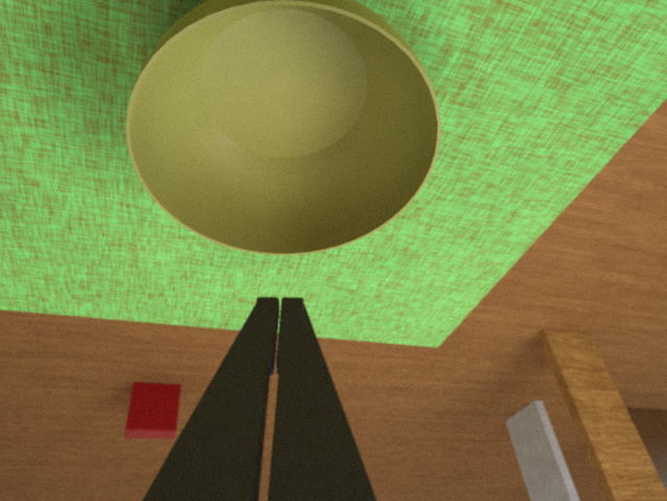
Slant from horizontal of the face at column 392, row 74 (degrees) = 51
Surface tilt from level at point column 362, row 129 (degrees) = 43
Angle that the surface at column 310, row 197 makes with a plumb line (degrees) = 31
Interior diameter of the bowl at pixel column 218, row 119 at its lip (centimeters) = 12.6
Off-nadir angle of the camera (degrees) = 50
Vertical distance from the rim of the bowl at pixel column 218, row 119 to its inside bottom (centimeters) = 4.9
